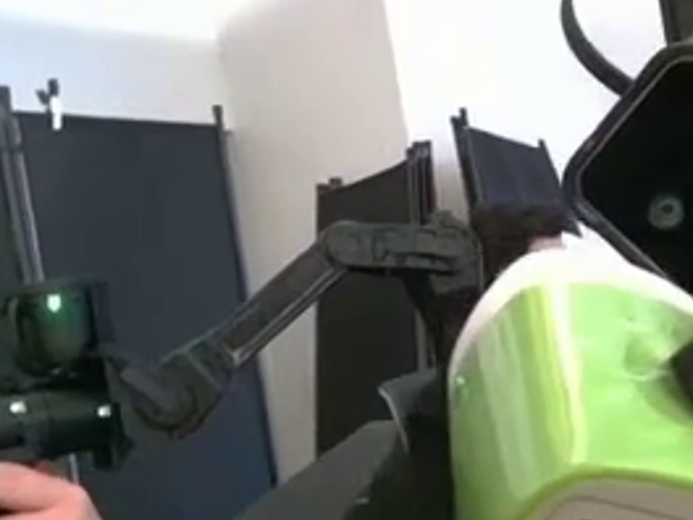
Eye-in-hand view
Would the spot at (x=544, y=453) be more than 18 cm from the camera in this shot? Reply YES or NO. NO
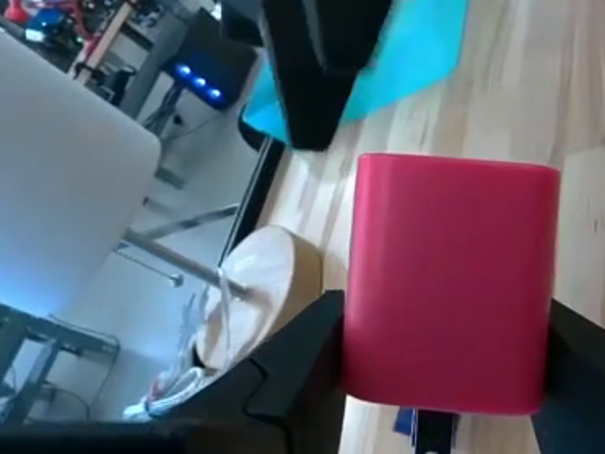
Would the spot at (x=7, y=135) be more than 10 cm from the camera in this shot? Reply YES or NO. YES
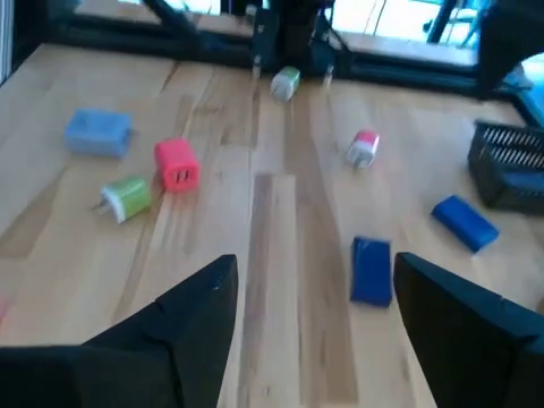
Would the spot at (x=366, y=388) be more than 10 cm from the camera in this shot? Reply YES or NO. YES
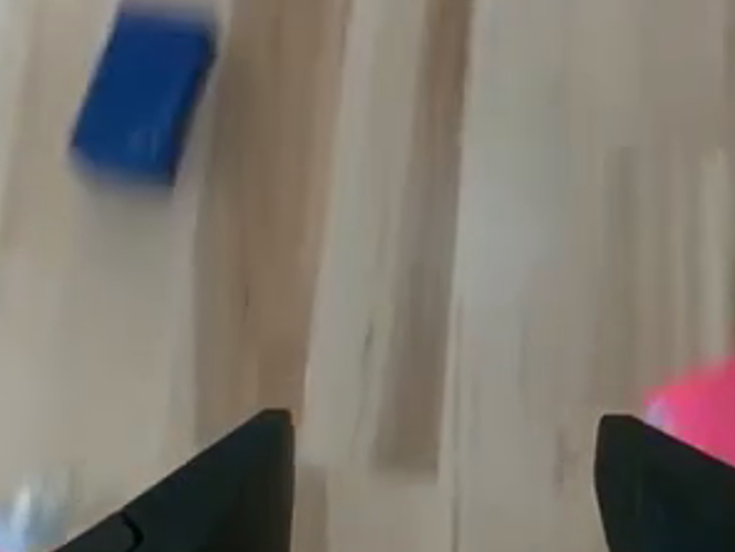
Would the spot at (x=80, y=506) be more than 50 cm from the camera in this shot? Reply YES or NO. NO
